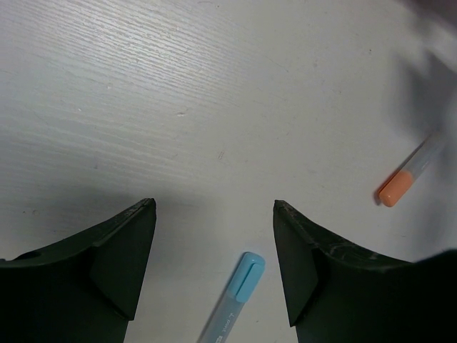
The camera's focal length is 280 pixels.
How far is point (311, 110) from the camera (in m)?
0.27
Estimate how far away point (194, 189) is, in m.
0.24
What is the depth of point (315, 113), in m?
0.27
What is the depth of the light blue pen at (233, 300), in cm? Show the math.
Actual size ≈ 2.2 cm
Edge pixels: (223, 295), (243, 306)
Size in the image = √((243 - 223)² + (306 - 295)²) = 23 px
Depth = focal length · actual size / size in the image = 280 · 2.2 / 23 = 26.8 cm
